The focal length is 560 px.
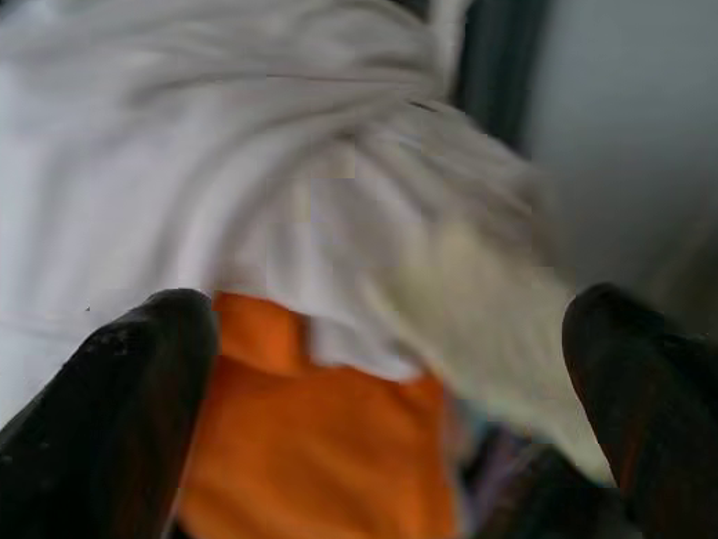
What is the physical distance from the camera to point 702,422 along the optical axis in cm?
6.6

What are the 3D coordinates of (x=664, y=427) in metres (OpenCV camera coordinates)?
(0.040, 0.021, 0.072)

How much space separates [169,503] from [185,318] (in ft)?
0.09

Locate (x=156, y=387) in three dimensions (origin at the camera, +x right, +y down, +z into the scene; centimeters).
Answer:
(-2.7, 1.6, 7.4)

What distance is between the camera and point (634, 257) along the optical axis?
927 mm

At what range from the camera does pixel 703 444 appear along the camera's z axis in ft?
0.22

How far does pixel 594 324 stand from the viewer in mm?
94

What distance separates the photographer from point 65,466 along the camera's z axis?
57mm

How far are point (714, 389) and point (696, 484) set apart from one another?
0.01 metres

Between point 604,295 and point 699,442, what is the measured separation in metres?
0.04

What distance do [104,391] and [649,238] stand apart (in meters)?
0.99

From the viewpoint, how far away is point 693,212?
89.9 centimetres

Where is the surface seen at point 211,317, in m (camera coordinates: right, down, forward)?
(-0.028, 0.009, 0.107)

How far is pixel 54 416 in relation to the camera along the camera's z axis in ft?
0.21

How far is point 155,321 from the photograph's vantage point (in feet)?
0.26

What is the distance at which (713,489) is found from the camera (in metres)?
0.06
